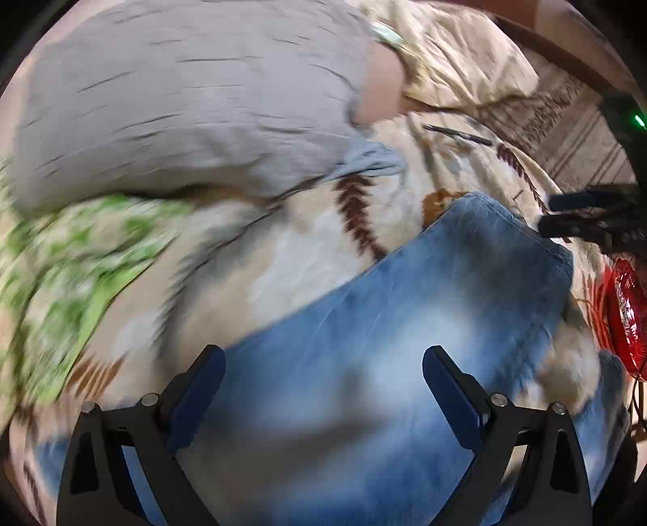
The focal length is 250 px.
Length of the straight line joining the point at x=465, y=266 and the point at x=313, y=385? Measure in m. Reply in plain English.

That's roughly 0.167 metres.

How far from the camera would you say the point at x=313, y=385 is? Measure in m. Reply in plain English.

Looks like 0.156 metres.

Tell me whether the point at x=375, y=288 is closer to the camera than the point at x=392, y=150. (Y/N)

Y

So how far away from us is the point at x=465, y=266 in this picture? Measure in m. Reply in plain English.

Roughly 0.203 metres.

